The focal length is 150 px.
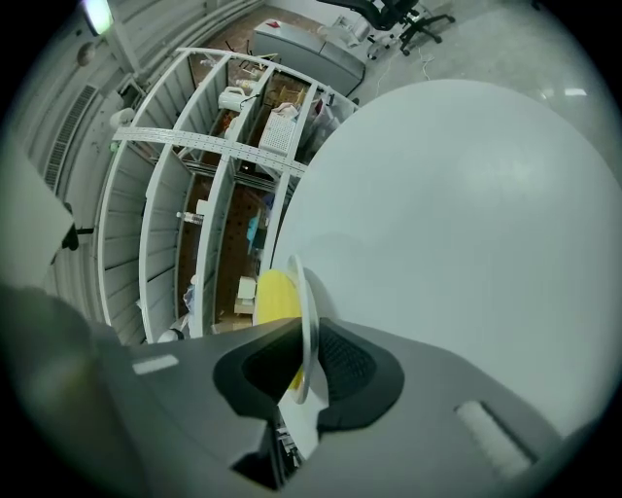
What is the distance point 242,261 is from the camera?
1.499 m

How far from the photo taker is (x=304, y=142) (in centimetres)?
123.4

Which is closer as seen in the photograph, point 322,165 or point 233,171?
point 322,165

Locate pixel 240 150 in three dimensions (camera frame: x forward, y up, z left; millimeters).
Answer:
(804, 633, 472)

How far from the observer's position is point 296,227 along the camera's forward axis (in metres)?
0.284

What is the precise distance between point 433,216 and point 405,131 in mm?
76

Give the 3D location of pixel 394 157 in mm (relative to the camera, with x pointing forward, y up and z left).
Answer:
(101, 74, -67)

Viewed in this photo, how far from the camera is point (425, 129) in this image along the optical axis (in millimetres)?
72

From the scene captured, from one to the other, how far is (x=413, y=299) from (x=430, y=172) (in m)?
0.080

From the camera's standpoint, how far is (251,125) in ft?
3.861

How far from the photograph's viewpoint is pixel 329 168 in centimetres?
19.5

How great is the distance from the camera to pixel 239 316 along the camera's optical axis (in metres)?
1.061

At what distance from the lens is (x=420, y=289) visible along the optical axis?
0.242 feet

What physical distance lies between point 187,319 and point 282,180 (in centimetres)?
134.0

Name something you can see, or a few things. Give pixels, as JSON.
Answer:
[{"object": "corn", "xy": [275, 292]}, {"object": "plate", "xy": [304, 281]}]

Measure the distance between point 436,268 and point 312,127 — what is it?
4.838 ft

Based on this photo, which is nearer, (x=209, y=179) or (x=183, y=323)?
(x=183, y=323)

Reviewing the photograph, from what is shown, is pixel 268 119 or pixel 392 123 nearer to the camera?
pixel 392 123
